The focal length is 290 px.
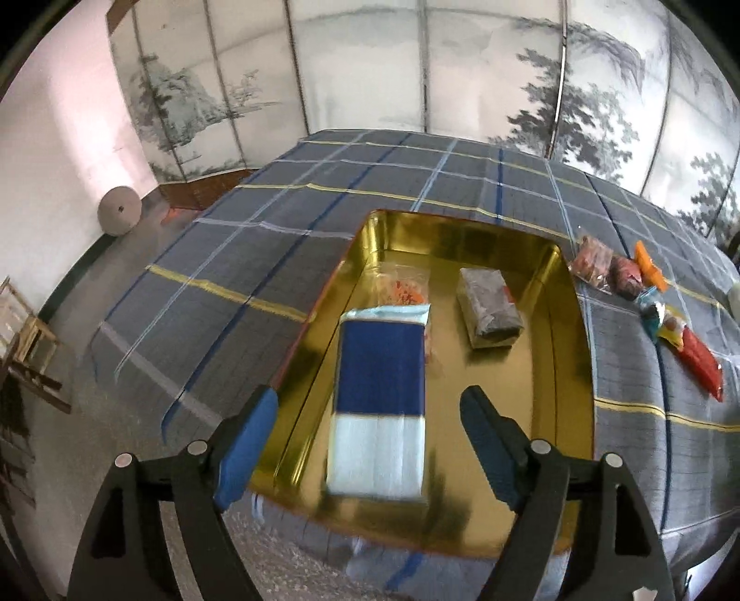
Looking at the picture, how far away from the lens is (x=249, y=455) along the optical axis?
0.080 m

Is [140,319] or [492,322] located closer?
[492,322]

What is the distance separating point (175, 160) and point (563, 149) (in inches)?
81.17

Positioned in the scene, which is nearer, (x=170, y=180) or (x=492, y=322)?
(x=492, y=322)

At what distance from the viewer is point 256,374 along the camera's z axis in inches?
8.02

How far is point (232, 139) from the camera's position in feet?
3.905

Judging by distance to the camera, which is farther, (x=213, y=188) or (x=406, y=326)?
(x=213, y=188)

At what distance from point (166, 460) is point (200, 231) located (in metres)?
0.382

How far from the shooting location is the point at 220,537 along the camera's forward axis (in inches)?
1.59

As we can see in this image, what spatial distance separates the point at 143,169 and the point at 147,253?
1212 millimetres

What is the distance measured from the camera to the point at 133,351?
22.4 centimetres

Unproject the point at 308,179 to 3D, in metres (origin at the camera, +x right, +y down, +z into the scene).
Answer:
(-0.098, -0.220, 0.418)

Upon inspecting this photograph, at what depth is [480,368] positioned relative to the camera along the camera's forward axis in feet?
0.641

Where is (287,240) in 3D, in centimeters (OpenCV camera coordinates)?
(-9.3, -8.5, 31.0)

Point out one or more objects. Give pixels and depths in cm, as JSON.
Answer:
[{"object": "gold tin", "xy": [569, 370], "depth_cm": 15.8}, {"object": "blue-and-white packet", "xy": [379, 398], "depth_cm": 15.8}, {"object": "grey wrapped block", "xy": [488, 308], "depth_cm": 19.2}, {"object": "plaid tablecloth", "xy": [222, 259], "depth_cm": 30.0}]

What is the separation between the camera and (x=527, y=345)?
0.666 ft

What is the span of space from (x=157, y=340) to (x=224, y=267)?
0.111 metres

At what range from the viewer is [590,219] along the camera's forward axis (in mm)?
318
